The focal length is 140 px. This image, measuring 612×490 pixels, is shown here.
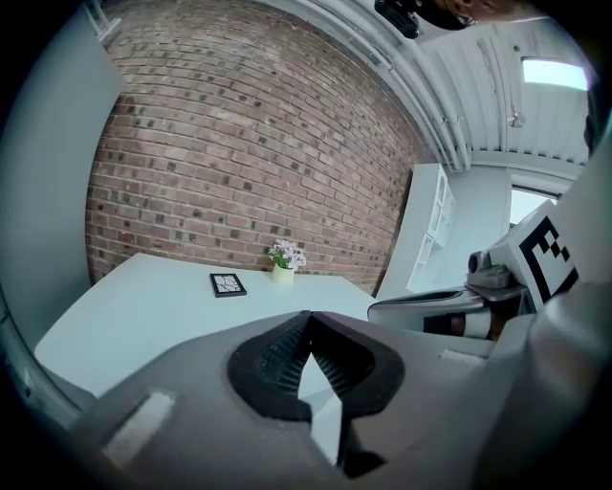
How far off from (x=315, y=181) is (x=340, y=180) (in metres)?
0.185

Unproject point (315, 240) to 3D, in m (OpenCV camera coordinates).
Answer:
(0.043, -0.013, 0.858)

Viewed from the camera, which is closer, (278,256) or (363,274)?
(278,256)

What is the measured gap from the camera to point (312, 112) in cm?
63.3

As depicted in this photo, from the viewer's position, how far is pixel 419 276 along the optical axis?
117.5 centimetres

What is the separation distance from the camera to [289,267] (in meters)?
0.608

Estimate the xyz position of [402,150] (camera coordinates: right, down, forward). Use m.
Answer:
(0.866, -0.848, 1.057)

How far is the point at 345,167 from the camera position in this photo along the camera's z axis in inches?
32.51

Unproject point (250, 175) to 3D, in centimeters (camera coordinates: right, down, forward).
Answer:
(-26.4, -30.7, 59.9)

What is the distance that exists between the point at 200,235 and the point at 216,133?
0.461 m

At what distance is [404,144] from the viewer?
3.485 ft

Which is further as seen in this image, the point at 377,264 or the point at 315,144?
the point at 377,264

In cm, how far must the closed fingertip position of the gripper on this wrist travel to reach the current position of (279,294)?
49.3

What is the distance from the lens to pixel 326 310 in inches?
21.18

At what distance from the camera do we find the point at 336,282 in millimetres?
860

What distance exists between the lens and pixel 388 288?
119.3 cm

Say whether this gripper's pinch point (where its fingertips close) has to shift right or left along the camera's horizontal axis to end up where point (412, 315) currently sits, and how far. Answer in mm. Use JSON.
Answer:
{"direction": "right", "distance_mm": 78}

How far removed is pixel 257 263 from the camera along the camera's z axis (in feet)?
2.384

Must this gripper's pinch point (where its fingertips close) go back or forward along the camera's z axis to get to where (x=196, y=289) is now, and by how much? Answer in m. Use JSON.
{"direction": "forward", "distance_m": 0.292}

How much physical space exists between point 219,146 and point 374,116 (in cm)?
108.4

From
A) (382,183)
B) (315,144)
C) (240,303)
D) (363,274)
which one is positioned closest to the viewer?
(240,303)

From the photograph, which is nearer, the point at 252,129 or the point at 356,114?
the point at 252,129

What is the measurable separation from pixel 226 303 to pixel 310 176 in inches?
27.56

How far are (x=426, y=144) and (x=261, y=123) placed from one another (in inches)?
77.57

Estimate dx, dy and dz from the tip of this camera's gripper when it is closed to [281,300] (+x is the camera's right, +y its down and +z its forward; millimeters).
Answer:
(-107, 167, 410)

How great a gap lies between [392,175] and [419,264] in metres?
0.833

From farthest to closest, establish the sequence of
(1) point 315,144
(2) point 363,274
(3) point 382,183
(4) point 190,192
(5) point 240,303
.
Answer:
(2) point 363,274, (3) point 382,183, (1) point 315,144, (4) point 190,192, (5) point 240,303
